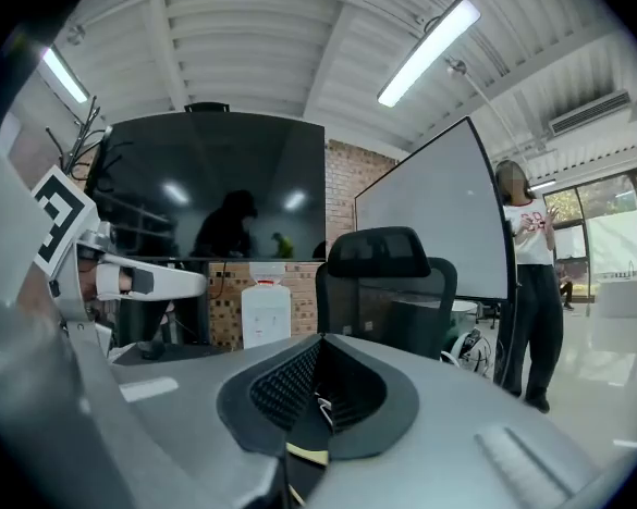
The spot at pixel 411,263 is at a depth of 46.2 centimeters.
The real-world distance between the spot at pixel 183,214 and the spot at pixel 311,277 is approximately 107.2 centimeters.
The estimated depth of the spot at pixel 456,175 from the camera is 59.9 centimeters.
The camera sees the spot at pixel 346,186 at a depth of 159.5 centimeters.
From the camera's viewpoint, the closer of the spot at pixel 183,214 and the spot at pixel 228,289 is the spot at pixel 183,214.
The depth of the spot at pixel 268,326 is 92.3 centimeters.
